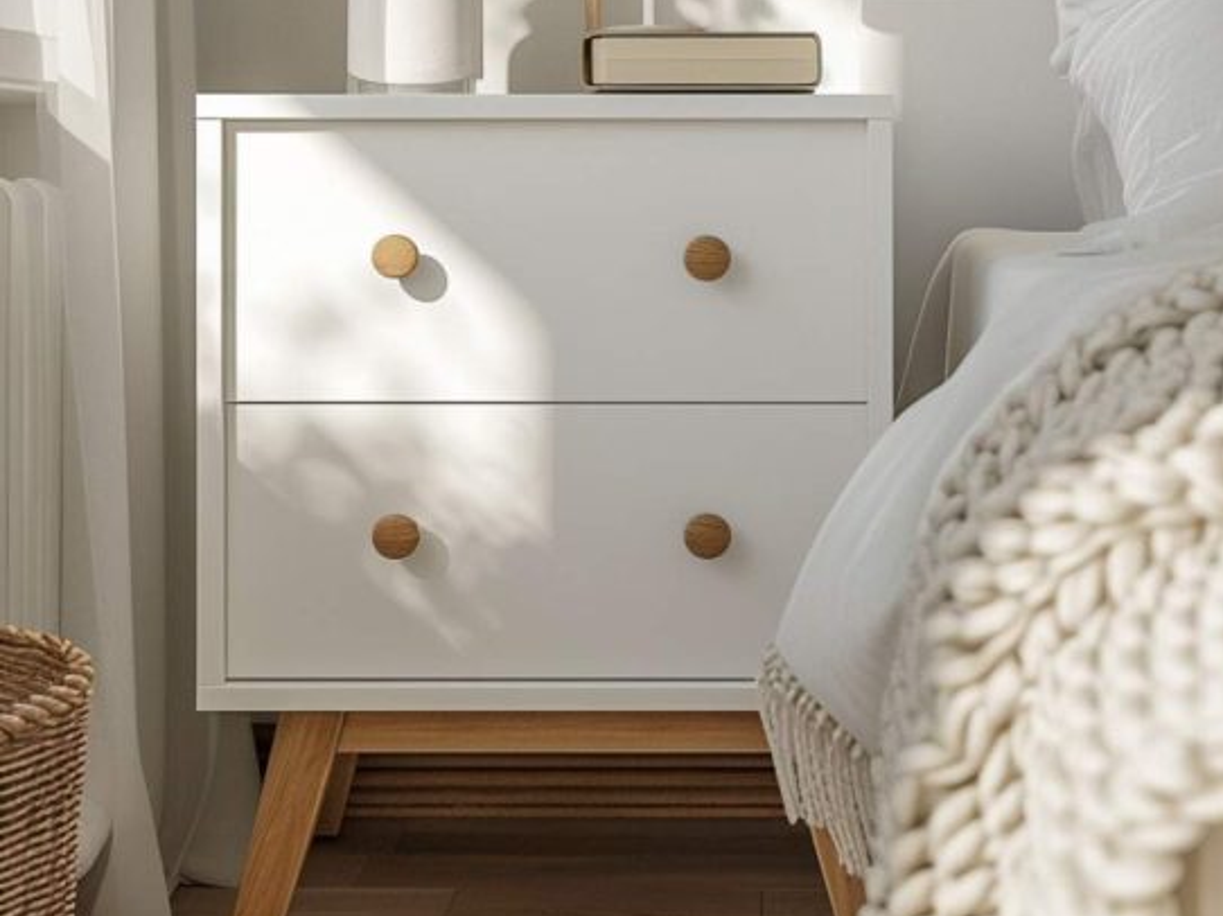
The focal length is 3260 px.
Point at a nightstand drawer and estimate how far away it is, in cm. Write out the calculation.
Location: (520, 538)
Opposite edges: (229, 556), (822, 520)
Span in pixels = √((822 - 229)² + (556 - 520)²) = 594 px
Real span ≈ 42.0 cm
Depth = focal length × real span / span in pixels = 3260 × 42.0 / 594 = 230.5 cm
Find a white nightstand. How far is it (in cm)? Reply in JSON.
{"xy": [517, 423], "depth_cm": 231.3}
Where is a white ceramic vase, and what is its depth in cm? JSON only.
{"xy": [414, 5], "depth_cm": 248.1}
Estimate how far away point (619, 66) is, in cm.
243.4
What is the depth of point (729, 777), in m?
2.646
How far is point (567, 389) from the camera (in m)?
2.318
